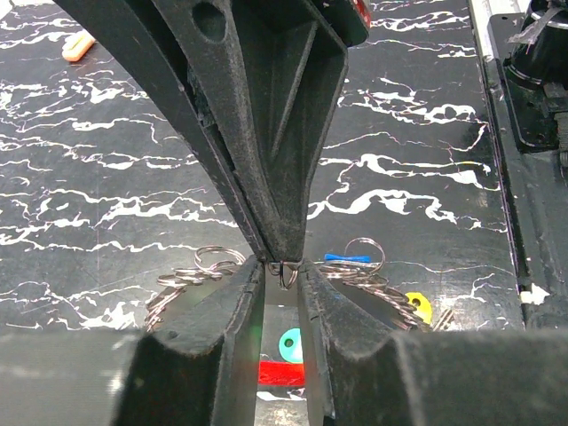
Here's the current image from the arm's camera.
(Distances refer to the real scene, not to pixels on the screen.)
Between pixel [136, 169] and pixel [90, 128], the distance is 99 mm.
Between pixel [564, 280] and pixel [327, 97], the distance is 222 mm.
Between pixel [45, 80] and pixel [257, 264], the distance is 504 mm.
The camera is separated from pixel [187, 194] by 339 mm.
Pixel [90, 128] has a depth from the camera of 418 mm.
